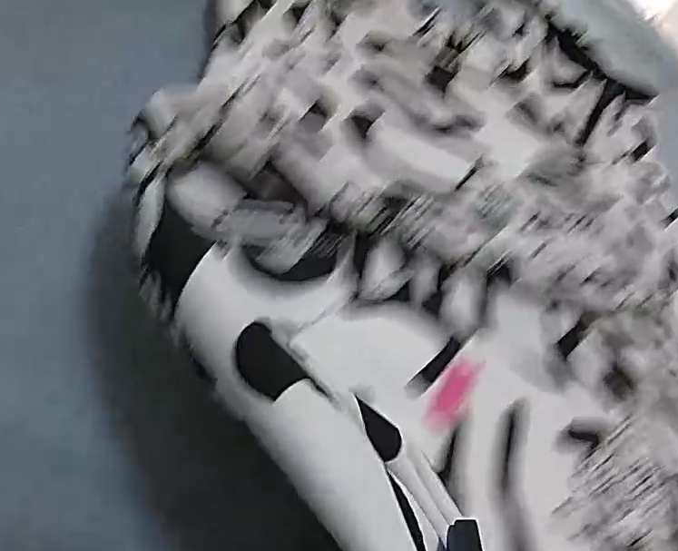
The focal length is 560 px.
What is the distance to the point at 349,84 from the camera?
0.376 m

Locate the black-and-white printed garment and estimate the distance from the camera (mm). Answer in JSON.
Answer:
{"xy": [512, 291], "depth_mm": 336}

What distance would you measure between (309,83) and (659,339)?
338 mm

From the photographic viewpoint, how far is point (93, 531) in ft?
0.568

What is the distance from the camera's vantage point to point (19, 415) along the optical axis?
0.185 meters

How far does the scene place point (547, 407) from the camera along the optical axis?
29.0 centimetres

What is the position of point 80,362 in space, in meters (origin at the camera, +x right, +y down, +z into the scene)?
(-0.104, 0.030, 0.208)

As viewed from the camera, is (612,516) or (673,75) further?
(673,75)

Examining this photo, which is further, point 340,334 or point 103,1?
point 103,1

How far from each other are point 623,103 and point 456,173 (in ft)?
1.347

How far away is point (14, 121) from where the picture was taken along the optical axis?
25.7 cm

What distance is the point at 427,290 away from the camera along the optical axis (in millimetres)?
300

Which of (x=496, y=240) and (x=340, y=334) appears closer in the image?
(x=340, y=334)

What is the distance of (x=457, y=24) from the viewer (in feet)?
1.650

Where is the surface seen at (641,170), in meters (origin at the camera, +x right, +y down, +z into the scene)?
(0.353, -0.143, 0.602)

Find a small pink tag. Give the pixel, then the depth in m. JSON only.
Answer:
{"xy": [453, 393], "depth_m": 0.264}

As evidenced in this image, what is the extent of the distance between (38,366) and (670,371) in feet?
1.438

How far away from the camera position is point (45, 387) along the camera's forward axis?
196 millimetres

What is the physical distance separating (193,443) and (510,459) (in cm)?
15.2
